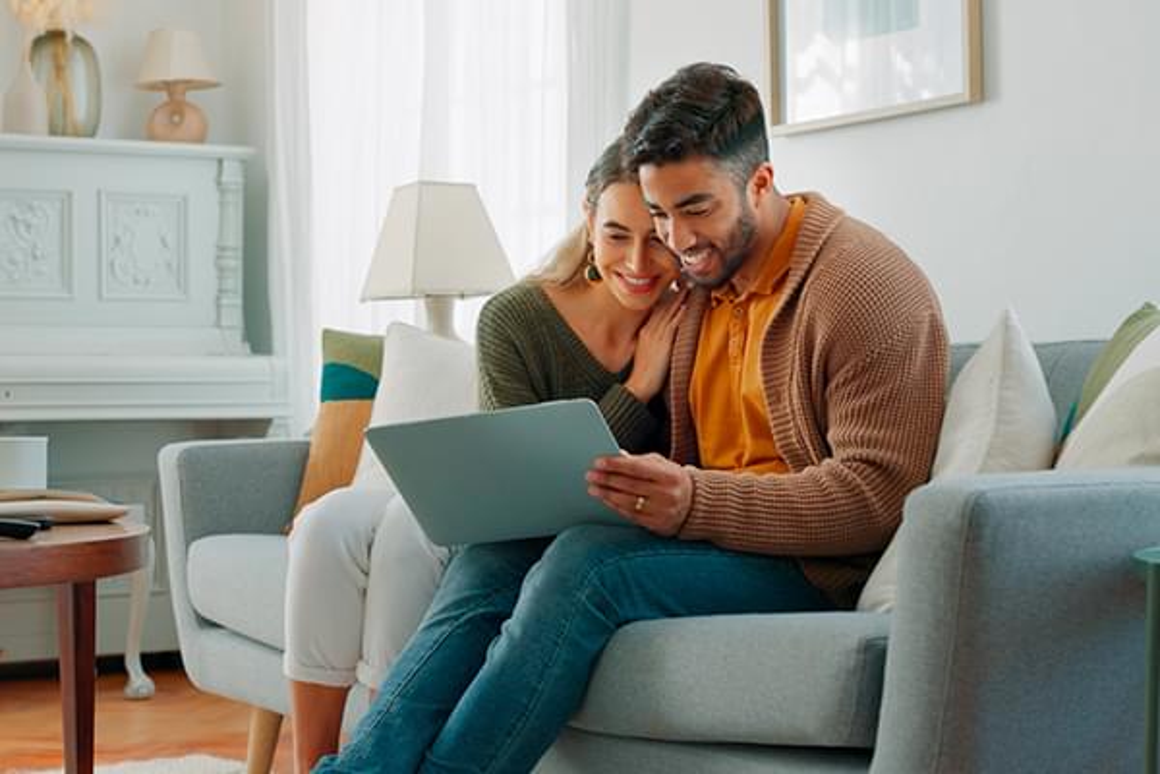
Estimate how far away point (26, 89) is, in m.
4.789
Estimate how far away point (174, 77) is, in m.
4.945
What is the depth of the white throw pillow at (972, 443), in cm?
223.8
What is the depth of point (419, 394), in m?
3.479
